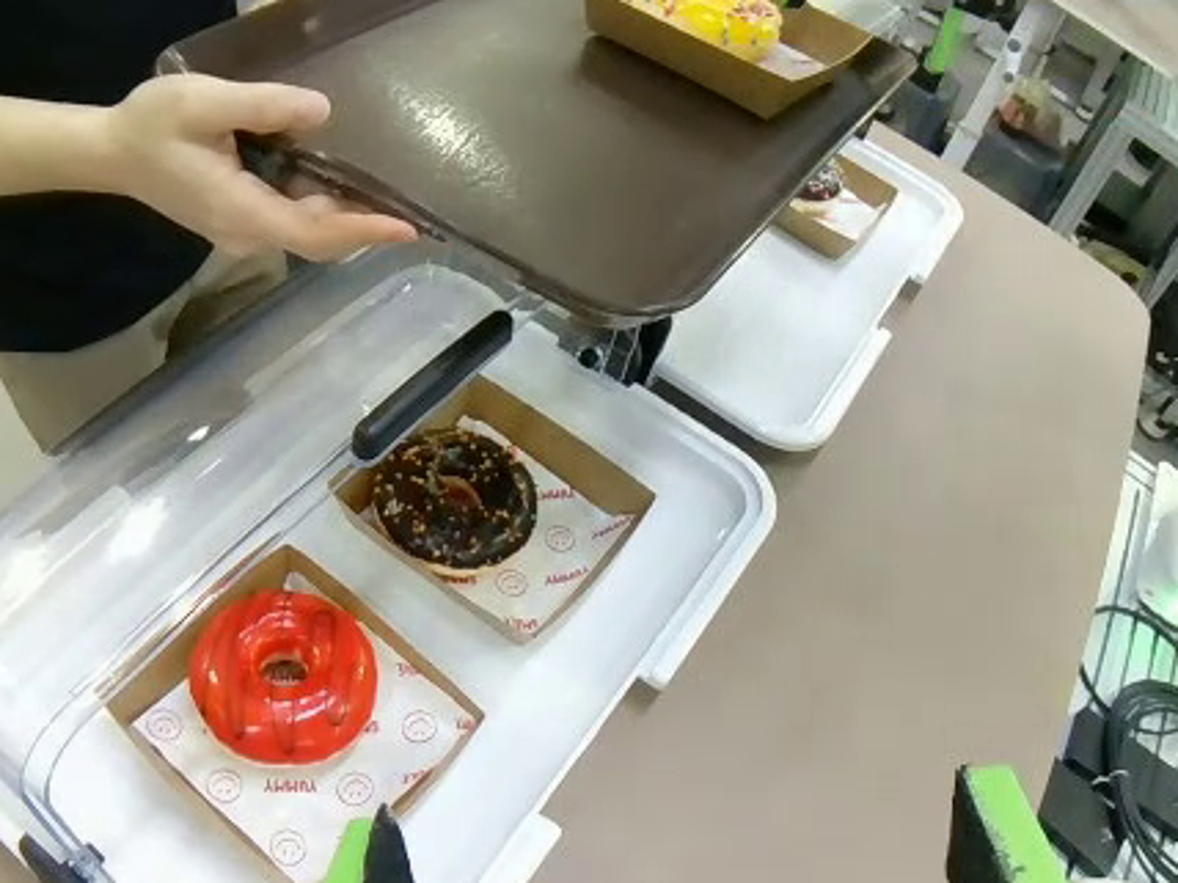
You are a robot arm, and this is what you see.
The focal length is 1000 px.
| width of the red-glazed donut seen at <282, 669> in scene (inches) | 4 |
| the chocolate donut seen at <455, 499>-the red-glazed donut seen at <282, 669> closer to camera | red-glazed donut |
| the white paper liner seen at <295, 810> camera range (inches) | 18 |
